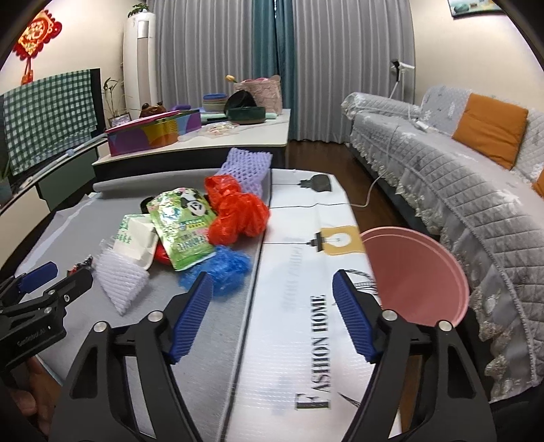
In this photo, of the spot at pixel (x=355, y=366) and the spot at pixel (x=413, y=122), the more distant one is the spot at pixel (x=413, y=122).
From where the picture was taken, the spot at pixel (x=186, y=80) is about 70.2 in away.
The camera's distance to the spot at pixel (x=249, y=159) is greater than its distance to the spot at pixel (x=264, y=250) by 3.8 in.
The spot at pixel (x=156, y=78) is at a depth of 66.5 in.
